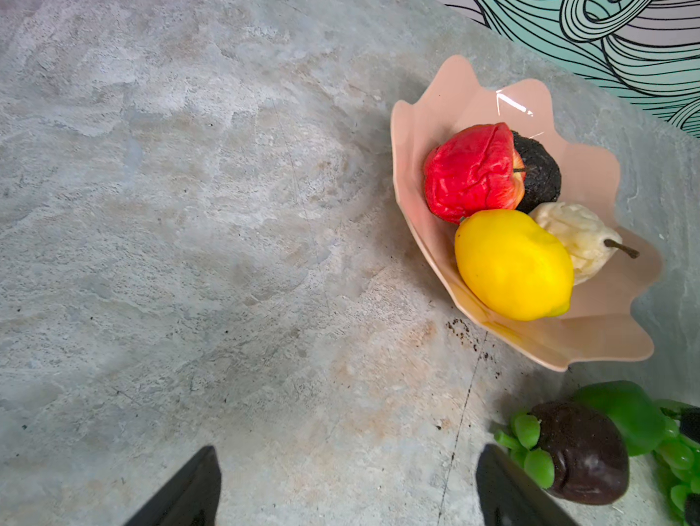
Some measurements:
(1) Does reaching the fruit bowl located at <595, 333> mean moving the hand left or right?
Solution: right
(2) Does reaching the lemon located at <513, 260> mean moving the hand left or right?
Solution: right
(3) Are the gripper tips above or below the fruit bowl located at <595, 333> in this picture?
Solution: below
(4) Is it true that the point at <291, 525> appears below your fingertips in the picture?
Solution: yes
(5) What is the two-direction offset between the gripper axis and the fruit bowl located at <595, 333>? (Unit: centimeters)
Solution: right 19 centimeters, down 7 centimeters
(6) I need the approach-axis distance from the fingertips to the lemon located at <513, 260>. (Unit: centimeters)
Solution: 13 centimeters
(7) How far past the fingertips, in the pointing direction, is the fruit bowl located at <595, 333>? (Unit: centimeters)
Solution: 14 centimeters
